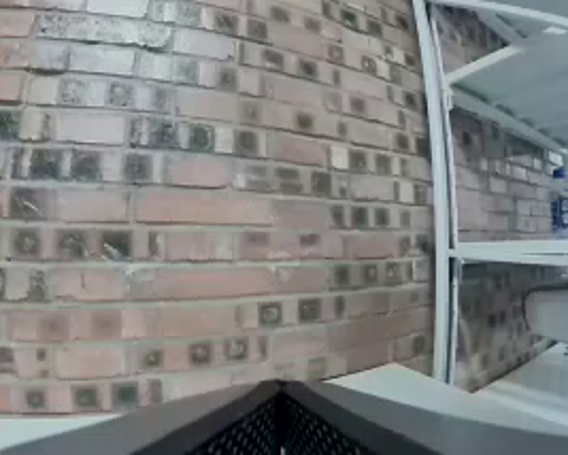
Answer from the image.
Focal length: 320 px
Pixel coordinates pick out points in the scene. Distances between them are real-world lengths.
Let me check the distance from the spot at pixel (564, 260) to the spot at pixel (286, 173). Roughly is fine. Write numbers in words. fifty-two centimetres
Is the spot at pixel (424, 366) nearer to the camera than the spot at pixel (286, 173), or the other way round? the spot at pixel (286, 173)
is the spot at pixel (564, 260) closer than 20 centimetres to the camera
Reply YES or NO. NO
Range to the spot at pixel (86, 1)? Roughly is fine. Write numbers in words. forty-five centimetres
If I'm looking through this camera, how far away is the spot at pixel (541, 164)? Roughly is fine. Write numbers in words. one hundred twenty centimetres
camera to the spot at pixel (98, 251) distance pls
Roughly is fine. Write numbers in words. forty-five centimetres
What distance separates the spot at pixel (26, 64) from the camera? Roughly is fine. Write numbers in words. forty-one centimetres
